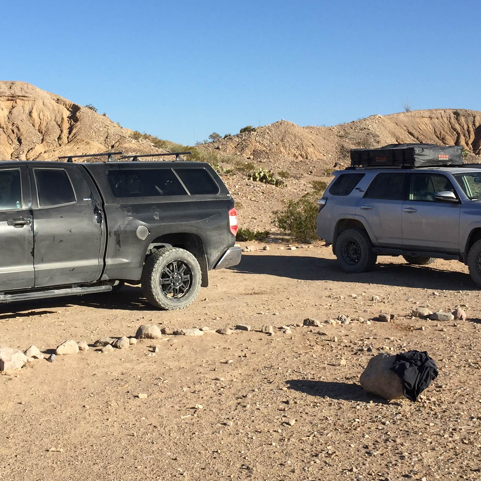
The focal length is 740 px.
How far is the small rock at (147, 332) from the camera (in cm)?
790.6
